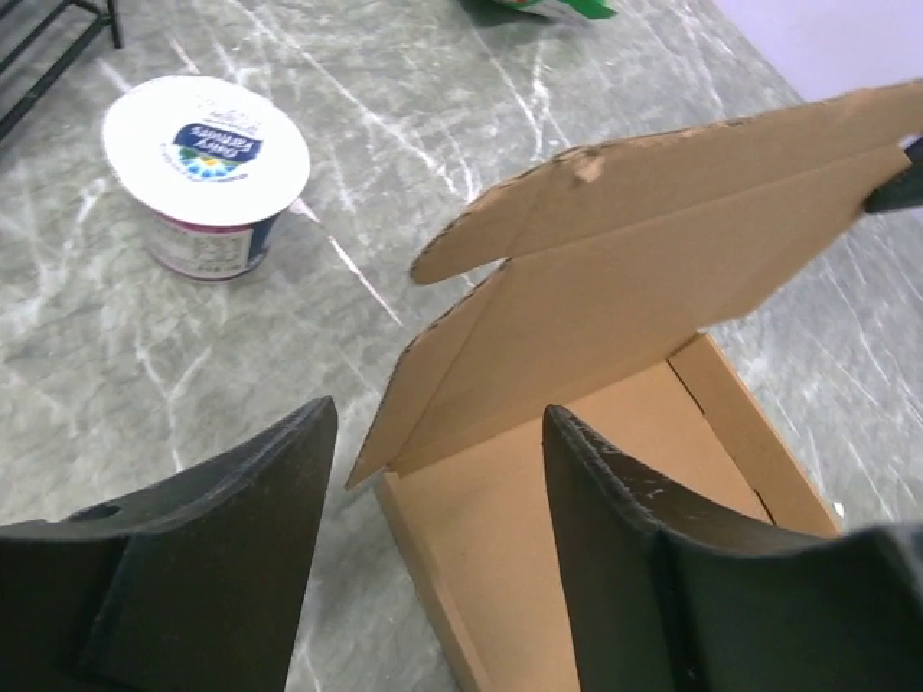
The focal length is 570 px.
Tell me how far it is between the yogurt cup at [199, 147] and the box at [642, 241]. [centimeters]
about 17.0 cm
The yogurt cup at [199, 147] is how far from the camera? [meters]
about 0.218 m
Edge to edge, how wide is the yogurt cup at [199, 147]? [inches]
about 2.7 in
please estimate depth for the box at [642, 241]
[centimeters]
about 16.4 cm
